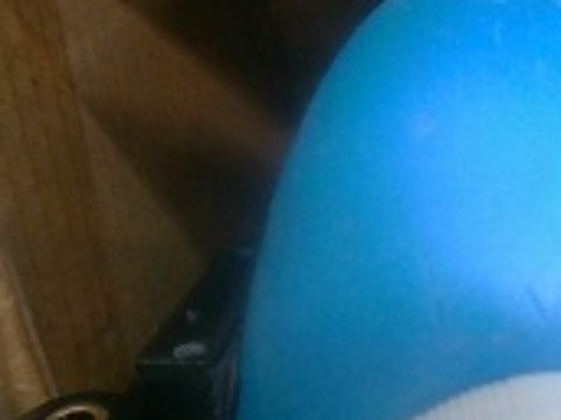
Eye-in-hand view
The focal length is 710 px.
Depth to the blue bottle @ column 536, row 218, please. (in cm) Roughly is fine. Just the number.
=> 6
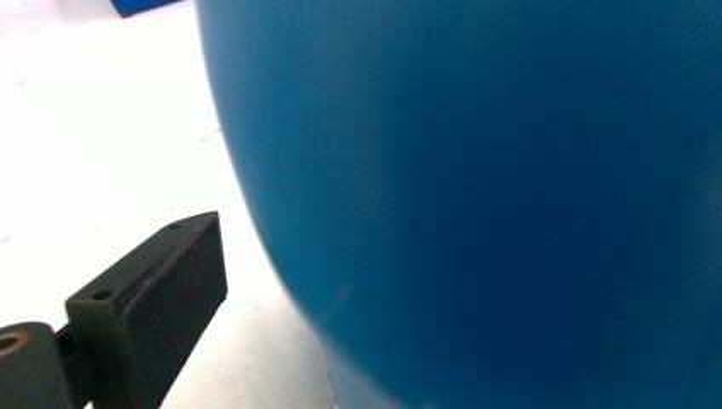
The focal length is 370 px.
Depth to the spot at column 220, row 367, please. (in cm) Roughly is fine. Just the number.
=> 16
